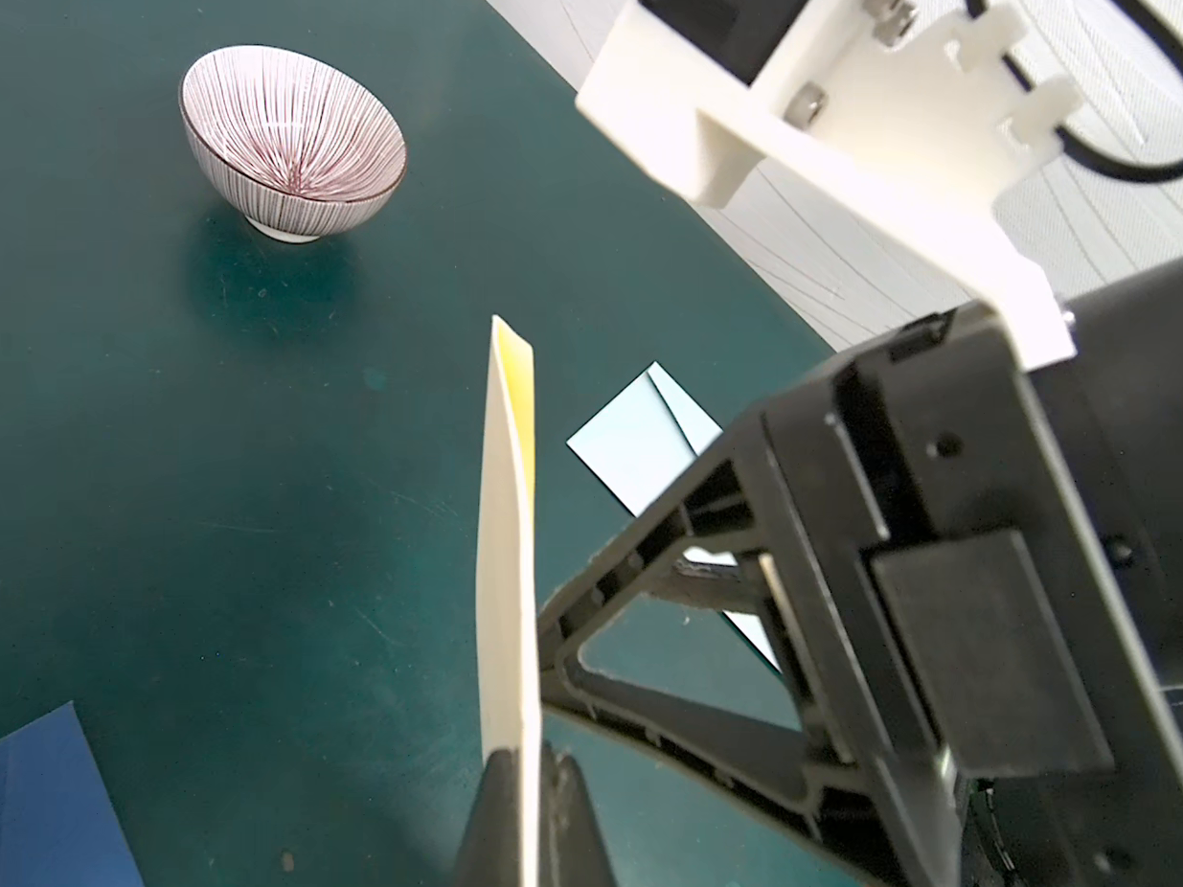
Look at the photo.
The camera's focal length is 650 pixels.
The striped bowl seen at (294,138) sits 37.6 centimetres from the camera.
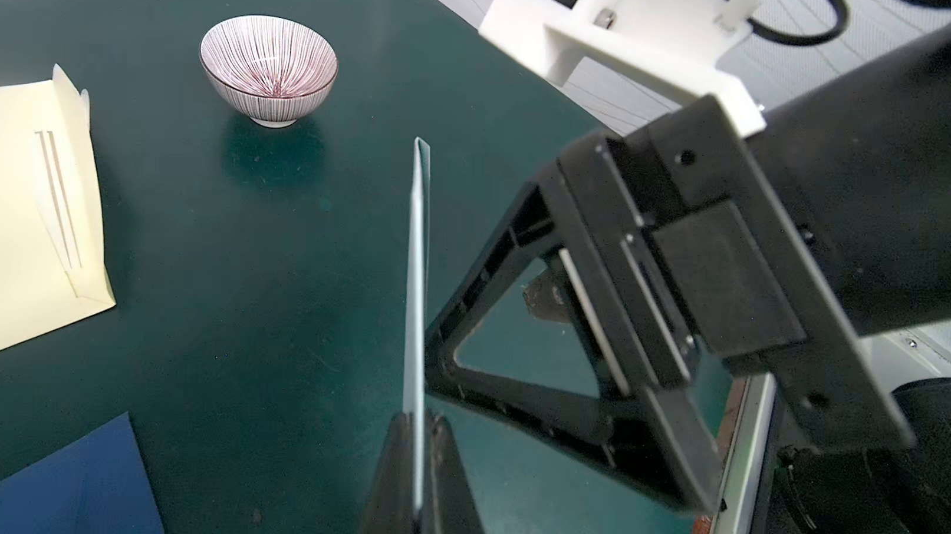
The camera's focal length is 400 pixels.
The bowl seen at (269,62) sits 38.1 centimetres from the camera.
